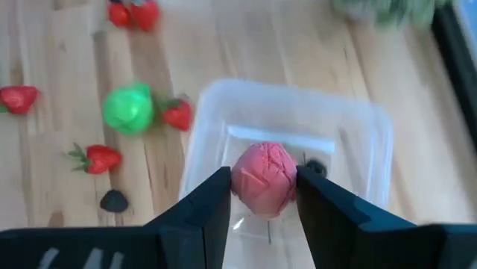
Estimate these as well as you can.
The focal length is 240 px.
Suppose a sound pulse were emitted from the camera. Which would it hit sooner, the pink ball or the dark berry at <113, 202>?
The pink ball.
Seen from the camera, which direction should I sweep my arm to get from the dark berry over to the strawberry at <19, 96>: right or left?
Left.
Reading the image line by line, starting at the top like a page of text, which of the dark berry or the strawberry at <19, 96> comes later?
The dark berry.
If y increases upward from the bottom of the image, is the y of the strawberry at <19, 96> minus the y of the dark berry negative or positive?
Positive.
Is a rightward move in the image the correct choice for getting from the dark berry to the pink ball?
Yes.
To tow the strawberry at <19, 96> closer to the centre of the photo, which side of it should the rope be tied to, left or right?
Right.
